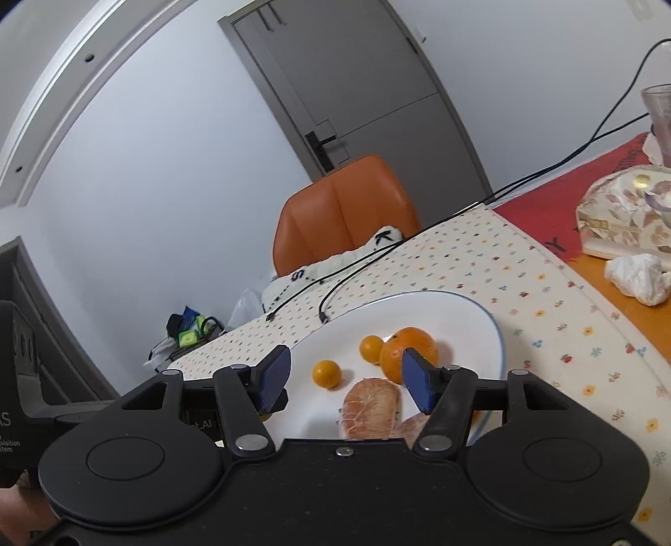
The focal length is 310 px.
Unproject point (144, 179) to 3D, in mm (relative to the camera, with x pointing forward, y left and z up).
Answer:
(1623, 1275, 622)

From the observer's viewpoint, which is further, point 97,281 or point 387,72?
point 97,281

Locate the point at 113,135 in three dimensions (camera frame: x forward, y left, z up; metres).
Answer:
(1.504, 1.545, 0.948)

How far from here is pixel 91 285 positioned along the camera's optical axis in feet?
6.231

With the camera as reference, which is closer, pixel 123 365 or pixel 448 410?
pixel 448 410

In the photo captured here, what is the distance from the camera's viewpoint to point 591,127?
0.561 meters

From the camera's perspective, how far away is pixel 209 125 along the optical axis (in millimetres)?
1518

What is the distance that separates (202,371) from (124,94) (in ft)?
6.716

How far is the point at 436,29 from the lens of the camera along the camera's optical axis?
101.9 centimetres

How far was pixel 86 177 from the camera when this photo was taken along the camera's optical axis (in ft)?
5.233

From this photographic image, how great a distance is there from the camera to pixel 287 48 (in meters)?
1.340

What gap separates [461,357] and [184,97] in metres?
1.961

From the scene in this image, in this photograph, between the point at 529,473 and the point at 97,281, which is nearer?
the point at 529,473

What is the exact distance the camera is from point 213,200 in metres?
1.676

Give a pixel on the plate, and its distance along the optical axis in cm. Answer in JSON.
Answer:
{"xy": [474, 311], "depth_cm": 19.9}

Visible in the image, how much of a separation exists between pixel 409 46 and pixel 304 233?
1.261 meters

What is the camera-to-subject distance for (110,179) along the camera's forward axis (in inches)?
63.56

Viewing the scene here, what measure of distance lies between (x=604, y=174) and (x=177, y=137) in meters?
1.956
